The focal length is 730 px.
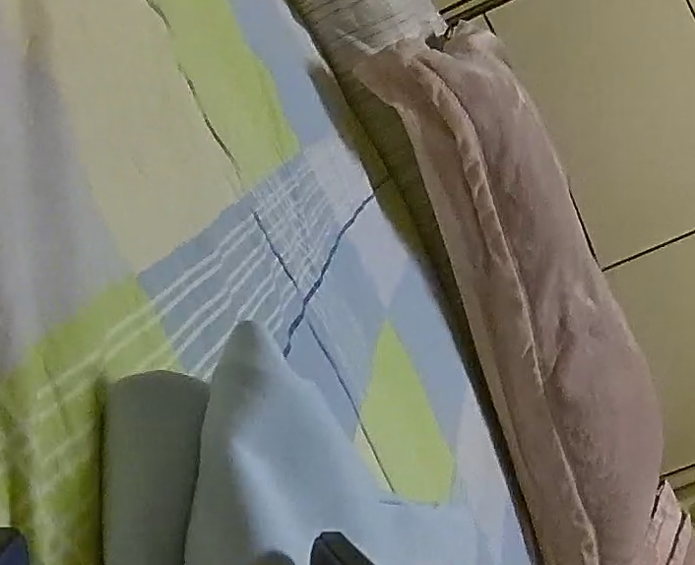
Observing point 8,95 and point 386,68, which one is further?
point 386,68

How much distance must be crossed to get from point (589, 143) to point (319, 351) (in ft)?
6.625

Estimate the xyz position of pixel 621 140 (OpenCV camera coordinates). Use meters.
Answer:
(0.886, -0.462, 2.188)

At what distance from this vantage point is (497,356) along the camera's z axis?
31.30 inches

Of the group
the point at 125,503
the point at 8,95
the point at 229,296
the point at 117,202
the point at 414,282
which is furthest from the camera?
the point at 414,282

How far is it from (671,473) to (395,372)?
2.359 meters

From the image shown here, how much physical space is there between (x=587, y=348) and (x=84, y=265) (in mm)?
733

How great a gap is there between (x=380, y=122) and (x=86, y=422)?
23.80 inches

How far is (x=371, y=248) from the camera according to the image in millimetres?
613

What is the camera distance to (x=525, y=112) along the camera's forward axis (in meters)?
0.786

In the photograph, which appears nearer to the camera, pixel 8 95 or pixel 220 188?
pixel 8 95

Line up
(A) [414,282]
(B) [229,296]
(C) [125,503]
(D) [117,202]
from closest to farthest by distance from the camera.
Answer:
(C) [125,503]
(D) [117,202]
(B) [229,296]
(A) [414,282]

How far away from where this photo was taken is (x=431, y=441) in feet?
1.877

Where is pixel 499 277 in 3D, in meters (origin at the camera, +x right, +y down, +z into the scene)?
(0.161, -0.008, 0.760)

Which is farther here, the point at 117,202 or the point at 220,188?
the point at 220,188

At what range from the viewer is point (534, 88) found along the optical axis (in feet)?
7.139

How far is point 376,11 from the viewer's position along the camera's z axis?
729mm

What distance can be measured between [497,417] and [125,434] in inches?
28.80

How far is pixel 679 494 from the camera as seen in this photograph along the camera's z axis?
2.355m

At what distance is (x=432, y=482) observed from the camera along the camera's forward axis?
540 millimetres

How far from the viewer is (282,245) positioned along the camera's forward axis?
0.420 metres

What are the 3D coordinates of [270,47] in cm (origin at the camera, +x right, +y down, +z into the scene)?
(-5.6, -19.2, 57.3)

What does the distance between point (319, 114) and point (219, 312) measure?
35.9cm
